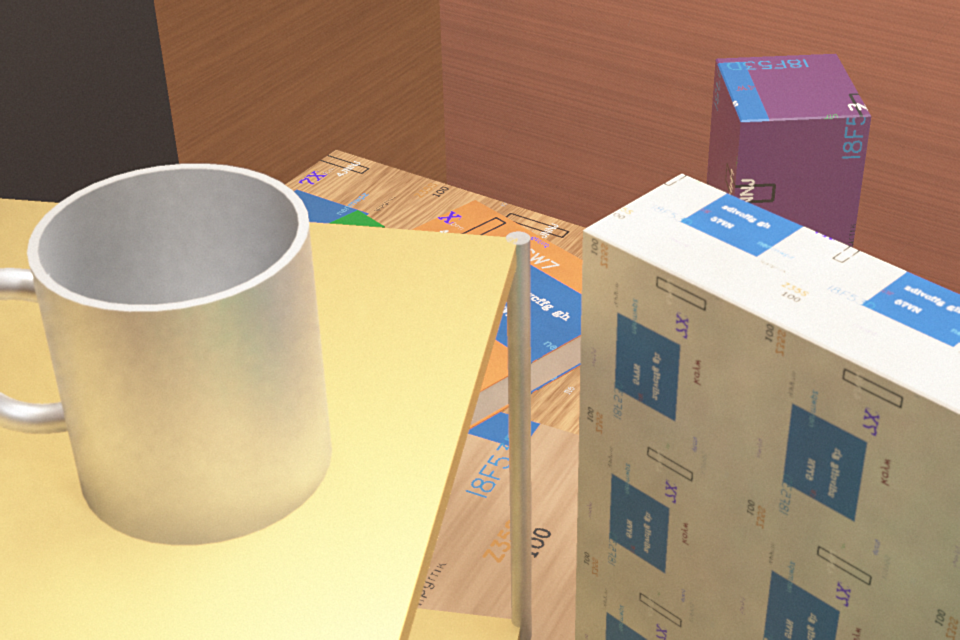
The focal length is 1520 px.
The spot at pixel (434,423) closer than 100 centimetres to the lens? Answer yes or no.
yes

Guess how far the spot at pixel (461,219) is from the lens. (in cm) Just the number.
103.6

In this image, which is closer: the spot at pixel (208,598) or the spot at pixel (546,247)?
spot at pixel (208,598)

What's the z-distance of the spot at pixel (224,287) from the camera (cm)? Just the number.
51.8

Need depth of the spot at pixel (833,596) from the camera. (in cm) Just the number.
51.3

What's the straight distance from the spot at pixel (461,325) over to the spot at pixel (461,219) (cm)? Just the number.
47.0

